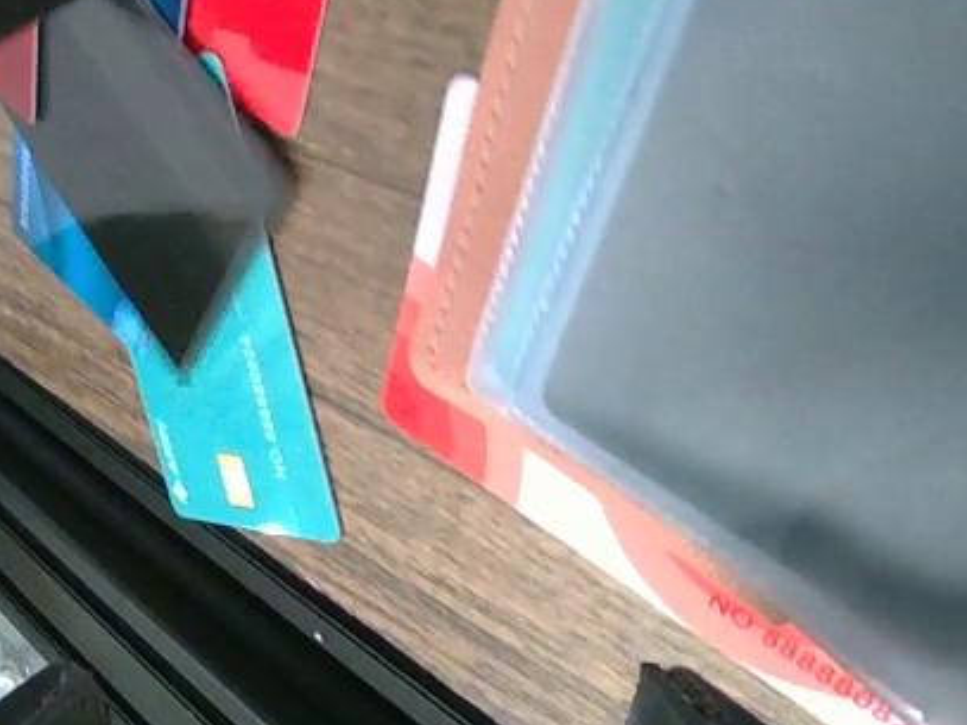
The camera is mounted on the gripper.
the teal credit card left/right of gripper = left
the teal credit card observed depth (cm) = 17.7
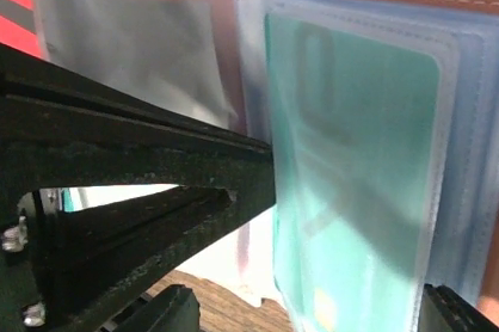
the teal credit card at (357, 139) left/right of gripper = right
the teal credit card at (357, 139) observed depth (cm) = 10.2
